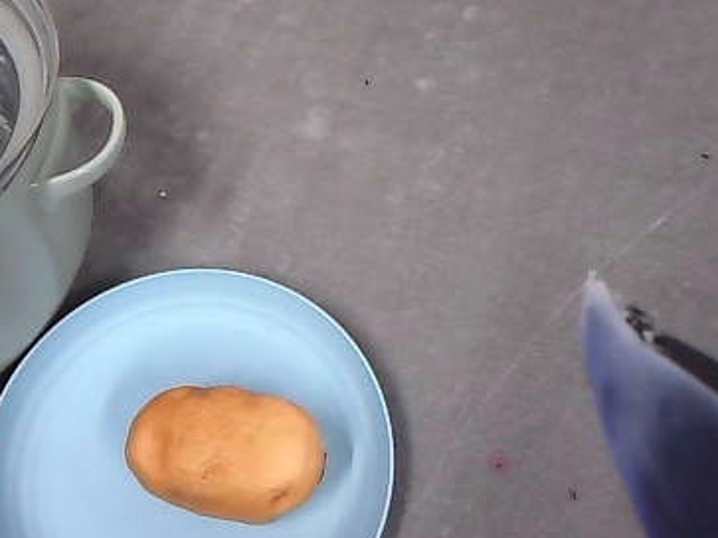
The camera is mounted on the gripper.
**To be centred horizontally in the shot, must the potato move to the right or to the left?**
Right

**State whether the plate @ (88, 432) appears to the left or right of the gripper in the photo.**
Left

